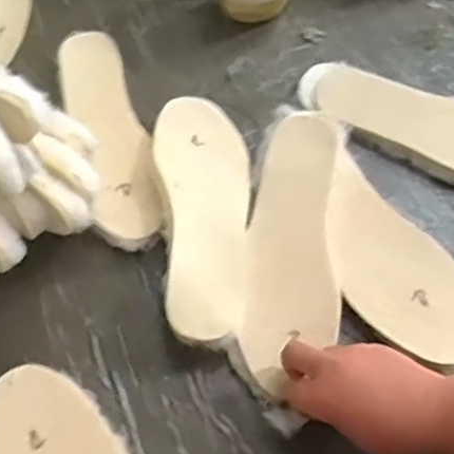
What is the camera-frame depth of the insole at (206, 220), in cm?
61.7
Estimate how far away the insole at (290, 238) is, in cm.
58.7
